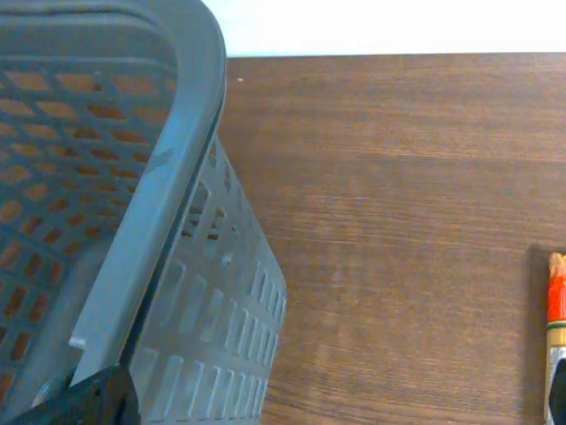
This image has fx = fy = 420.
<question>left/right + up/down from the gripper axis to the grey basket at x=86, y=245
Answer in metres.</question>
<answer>0.272 to the left / 0.130 down</answer>
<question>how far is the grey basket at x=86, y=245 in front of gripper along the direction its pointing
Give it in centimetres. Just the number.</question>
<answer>31.8</answer>
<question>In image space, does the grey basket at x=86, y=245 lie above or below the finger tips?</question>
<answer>above</answer>
